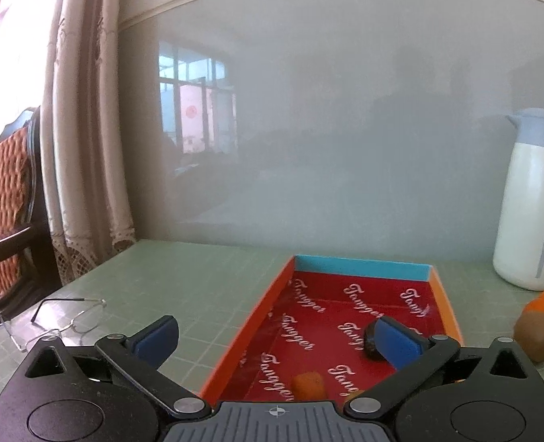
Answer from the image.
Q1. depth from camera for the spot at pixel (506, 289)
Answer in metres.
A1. The depth is 0.338 metres.

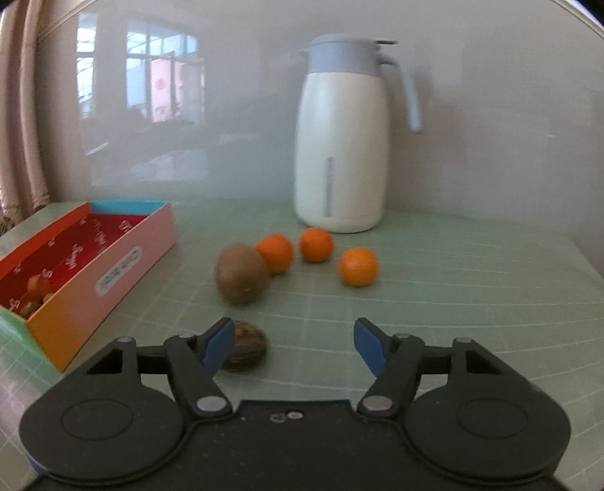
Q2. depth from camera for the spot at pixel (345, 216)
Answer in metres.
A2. The depth is 0.364 metres.

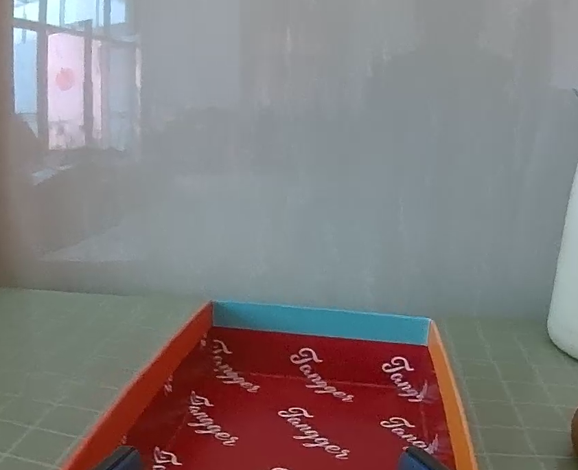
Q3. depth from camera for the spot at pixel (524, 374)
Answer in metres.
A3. The depth is 0.404 metres.

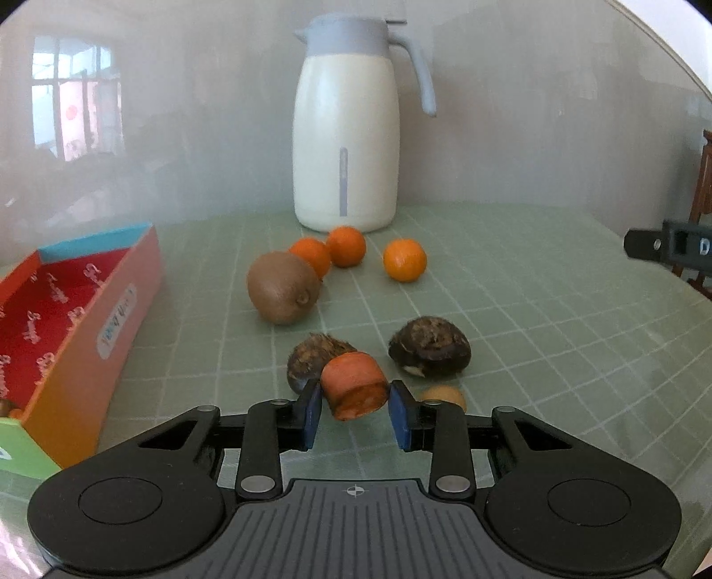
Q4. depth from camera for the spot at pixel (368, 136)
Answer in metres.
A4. The depth is 0.329 metres.

